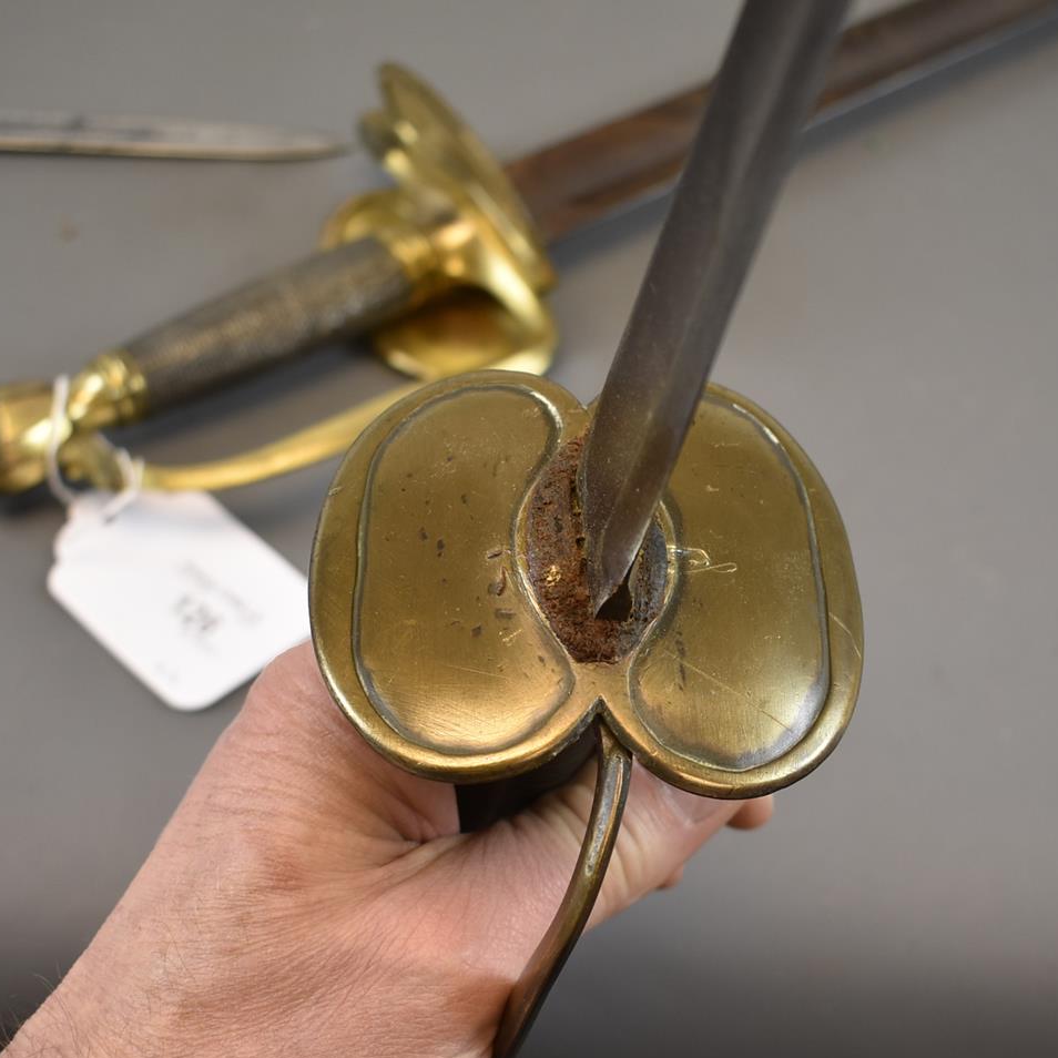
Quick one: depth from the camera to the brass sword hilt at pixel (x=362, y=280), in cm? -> 46.3 cm
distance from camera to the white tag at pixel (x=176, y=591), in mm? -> 450 mm
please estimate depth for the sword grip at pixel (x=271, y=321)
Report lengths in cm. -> 45.3 cm
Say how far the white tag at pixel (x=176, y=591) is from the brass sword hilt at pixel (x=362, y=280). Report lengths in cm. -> 9.1 cm
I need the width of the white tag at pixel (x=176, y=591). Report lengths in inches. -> 1.8 in
